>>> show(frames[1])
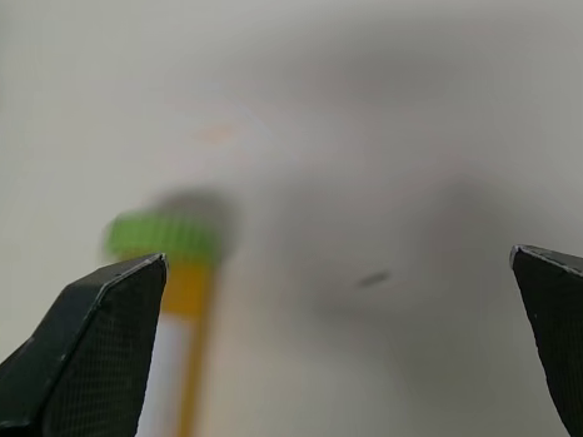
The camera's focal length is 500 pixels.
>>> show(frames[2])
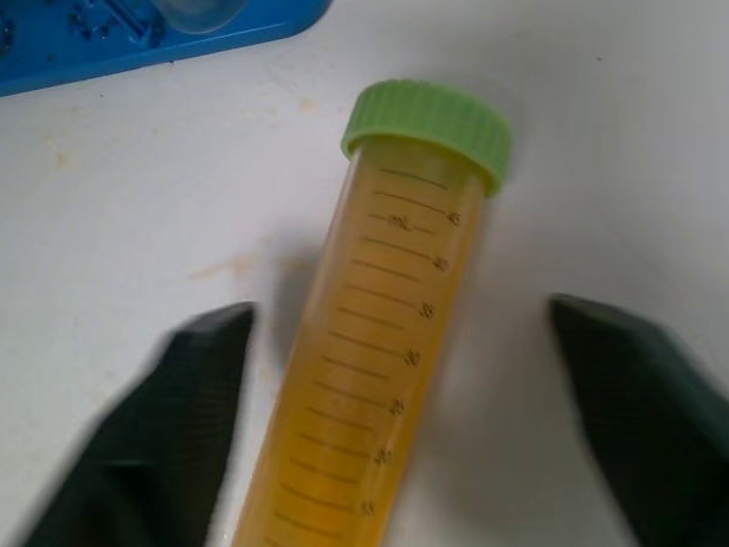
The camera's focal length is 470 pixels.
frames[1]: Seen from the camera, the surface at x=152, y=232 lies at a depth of 172 mm.
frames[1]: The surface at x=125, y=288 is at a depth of 80 mm.
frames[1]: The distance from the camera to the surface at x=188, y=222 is 171 mm.
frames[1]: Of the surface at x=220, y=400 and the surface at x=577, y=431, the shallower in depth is the surface at x=577, y=431.
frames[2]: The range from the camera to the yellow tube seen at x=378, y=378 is 93 mm.
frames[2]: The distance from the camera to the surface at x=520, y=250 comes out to 110 mm.
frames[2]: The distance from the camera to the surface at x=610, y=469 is 80 mm.
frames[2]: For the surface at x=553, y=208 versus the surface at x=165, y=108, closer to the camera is the surface at x=553, y=208.
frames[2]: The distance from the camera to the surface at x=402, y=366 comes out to 94 mm.
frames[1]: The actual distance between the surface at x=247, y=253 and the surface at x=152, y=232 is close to 35 mm.
